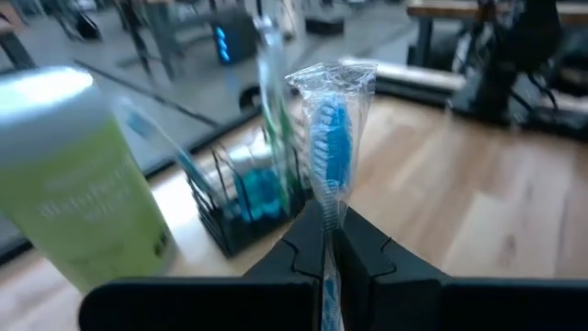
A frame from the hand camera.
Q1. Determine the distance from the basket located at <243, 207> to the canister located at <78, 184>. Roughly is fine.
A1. Somewhere around 7 inches.

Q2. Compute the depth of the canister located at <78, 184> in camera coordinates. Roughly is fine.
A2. Roughly 9 inches from the viewpoint.

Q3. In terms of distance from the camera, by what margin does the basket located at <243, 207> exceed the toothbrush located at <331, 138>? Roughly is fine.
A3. That's about 10 inches.

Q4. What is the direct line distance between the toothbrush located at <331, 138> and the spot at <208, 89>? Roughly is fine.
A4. Best guess: 112 inches.

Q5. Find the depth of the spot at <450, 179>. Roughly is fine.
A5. Approximately 17 inches.

